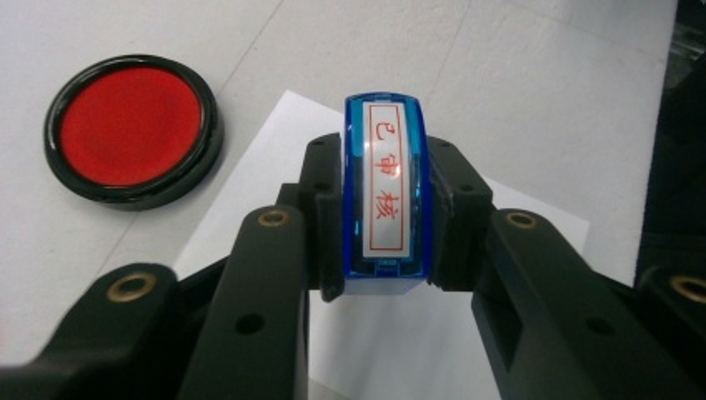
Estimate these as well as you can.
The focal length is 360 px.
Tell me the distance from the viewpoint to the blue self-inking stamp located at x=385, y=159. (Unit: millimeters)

79 millimeters

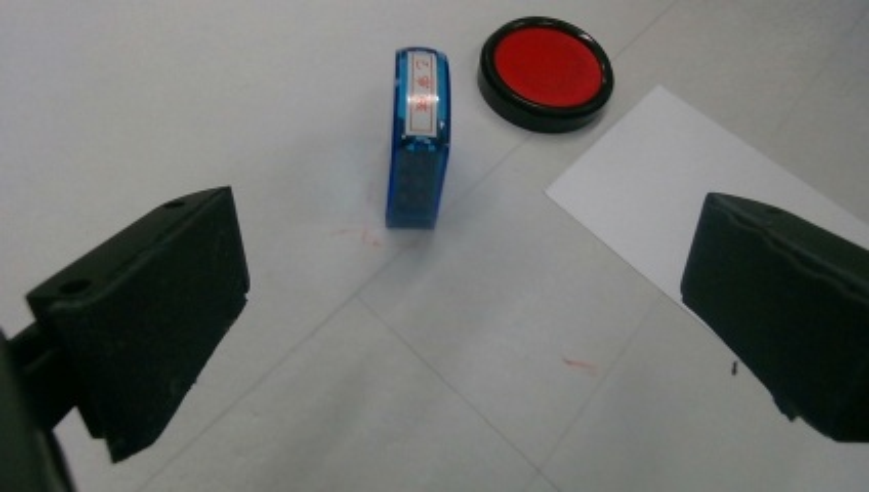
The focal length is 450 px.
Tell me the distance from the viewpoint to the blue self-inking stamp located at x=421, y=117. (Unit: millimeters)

146 millimeters

